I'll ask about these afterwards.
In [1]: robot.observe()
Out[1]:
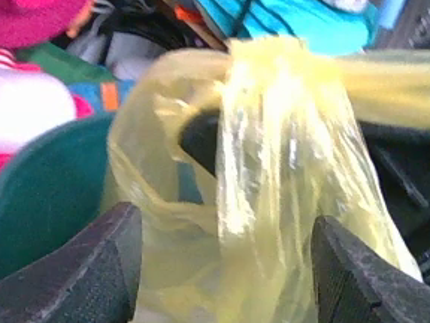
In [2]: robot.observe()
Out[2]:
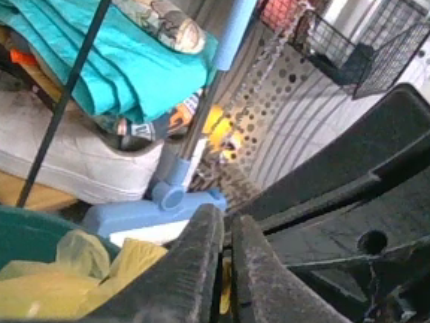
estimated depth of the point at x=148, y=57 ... 650 mm.
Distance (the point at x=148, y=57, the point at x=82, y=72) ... 81 mm.
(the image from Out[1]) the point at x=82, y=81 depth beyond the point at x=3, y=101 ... 123 mm.
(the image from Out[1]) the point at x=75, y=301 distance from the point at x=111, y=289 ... 26 mm.
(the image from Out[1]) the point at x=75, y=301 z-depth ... 92 mm.
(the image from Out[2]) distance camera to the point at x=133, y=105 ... 625 mm.
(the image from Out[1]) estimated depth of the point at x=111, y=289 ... 117 mm.
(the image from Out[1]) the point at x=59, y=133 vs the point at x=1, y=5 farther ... The point at x=1, y=5.
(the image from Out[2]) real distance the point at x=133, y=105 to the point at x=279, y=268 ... 538 mm.
